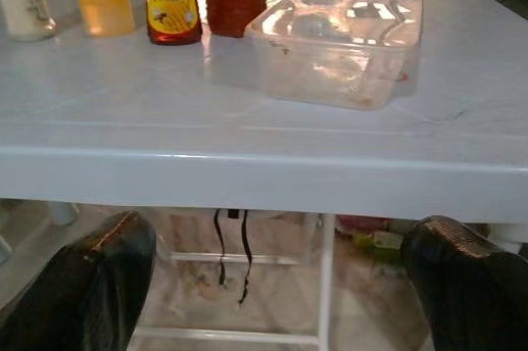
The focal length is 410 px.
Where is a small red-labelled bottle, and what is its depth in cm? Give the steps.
Pixel: (173, 6)
Edges: (146, 6), (197, 3)
Size in the image = √((197 - 146)² + (6 - 3)²) = 51 px
Real size ≈ 4.7 cm
Depth = focal length · real size / size in the image = 410 · 4.7 / 51 = 37.8 cm
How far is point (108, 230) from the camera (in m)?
0.086
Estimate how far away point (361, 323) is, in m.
0.971
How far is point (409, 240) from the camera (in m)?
0.099
